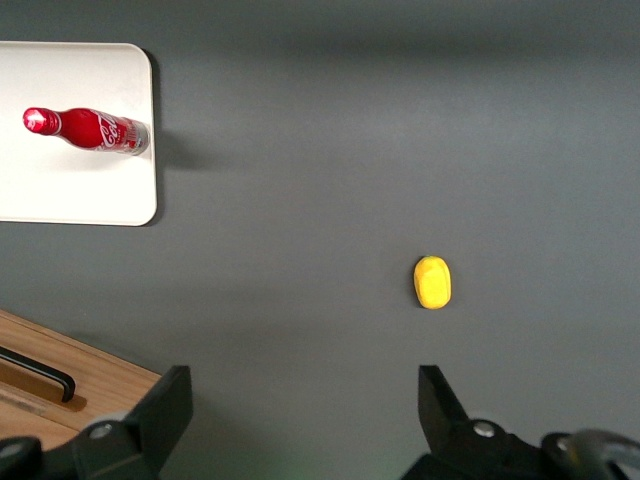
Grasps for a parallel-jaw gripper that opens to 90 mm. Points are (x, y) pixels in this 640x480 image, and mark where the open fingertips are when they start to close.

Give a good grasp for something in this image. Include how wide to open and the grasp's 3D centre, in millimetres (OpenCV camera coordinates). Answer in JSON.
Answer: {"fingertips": [[406, 284], [453, 275]], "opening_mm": 71, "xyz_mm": [159, 60, 582]}

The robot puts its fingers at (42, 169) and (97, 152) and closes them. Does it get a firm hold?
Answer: No

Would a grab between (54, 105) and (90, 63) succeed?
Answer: No

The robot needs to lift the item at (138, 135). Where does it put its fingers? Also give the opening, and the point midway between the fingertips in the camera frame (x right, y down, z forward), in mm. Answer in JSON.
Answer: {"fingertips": [[49, 105], [55, 143]], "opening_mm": 41, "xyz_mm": [-307, -130, 430]}

